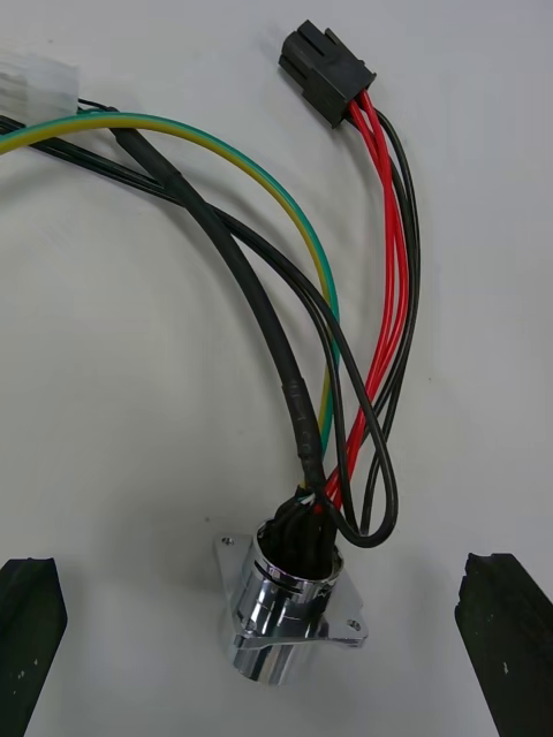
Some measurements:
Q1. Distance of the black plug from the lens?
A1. 5.0 inches.

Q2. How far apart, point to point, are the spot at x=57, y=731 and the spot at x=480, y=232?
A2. 7.2 inches.

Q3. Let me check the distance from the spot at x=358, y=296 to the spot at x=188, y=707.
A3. 4.8 inches.

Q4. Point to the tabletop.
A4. x=138, y=460

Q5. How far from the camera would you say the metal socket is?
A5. 3.9 inches.

